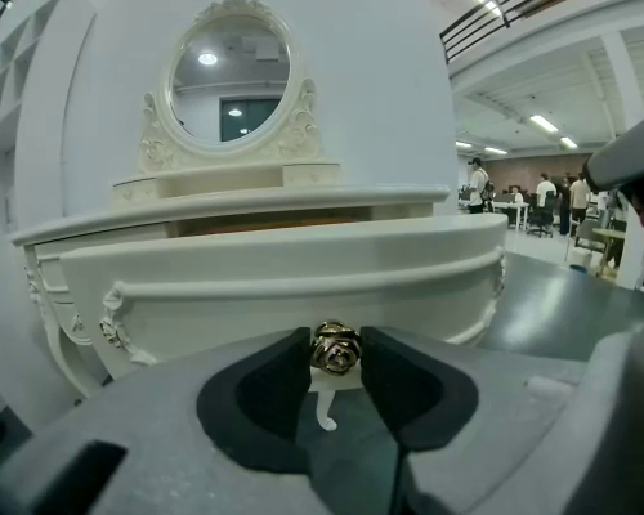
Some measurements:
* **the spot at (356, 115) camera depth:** 63.8 centimetres
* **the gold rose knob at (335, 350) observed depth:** 10.8 centimetres
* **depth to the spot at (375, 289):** 12.5 centimetres
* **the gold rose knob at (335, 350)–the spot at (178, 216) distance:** 28.4 centimetres
